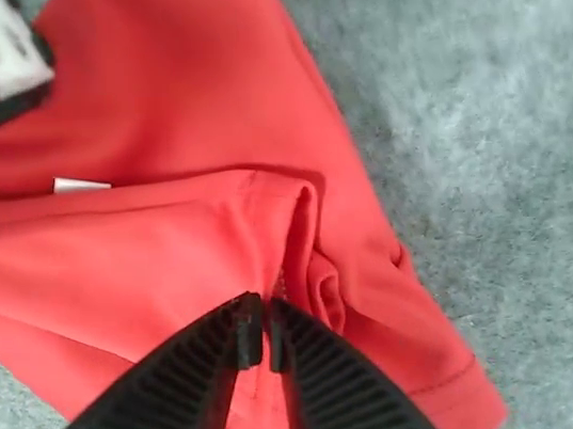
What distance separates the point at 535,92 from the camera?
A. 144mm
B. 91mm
A. 144mm
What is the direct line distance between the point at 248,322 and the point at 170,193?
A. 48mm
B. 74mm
A. 48mm
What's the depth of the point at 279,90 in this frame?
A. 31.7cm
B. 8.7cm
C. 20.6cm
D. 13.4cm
D. 13.4cm
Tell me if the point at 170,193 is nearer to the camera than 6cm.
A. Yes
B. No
B. No
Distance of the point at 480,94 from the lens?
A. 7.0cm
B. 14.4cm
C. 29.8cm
B. 14.4cm
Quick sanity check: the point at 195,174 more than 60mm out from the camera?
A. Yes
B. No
A. Yes
